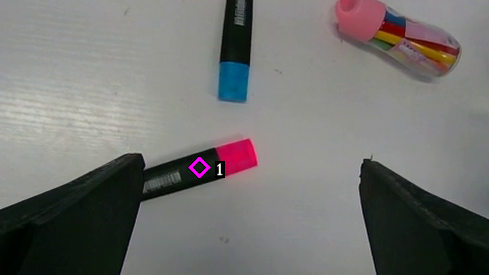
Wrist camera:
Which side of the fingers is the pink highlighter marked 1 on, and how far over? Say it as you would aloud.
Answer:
Left two inches
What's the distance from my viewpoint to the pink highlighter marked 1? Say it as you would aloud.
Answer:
Thirteen inches
